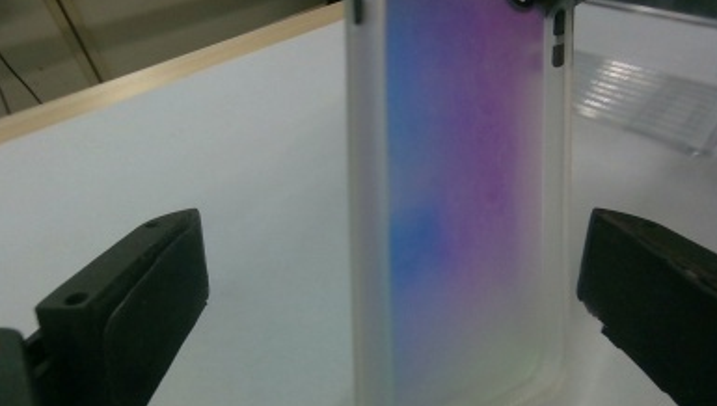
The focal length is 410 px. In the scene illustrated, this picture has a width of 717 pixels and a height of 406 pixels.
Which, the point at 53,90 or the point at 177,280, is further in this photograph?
the point at 53,90

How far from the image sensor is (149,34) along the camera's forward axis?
4.393 ft

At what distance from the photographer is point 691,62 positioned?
328 mm

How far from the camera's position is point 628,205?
0.717 feet

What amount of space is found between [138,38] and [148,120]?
1263 millimetres

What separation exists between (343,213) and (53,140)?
0.764ft

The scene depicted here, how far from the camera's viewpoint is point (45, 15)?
3.660 feet

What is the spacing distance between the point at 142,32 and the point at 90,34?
155 millimetres

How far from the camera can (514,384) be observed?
0.152 m

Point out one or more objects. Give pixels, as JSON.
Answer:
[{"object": "case", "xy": [464, 207]}]

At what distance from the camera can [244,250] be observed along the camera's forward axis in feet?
0.683

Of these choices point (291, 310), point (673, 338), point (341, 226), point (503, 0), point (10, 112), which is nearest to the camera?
point (673, 338)

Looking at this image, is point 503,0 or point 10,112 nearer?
point 503,0

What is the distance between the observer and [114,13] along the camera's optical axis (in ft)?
4.058

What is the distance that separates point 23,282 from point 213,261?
0.315 ft

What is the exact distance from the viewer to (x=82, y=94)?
0.389m

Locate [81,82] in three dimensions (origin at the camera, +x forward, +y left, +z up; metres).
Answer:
(1.254, 0.881, 0.381)

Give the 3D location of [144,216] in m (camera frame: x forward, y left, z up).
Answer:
(0.229, 0.123, -0.008)
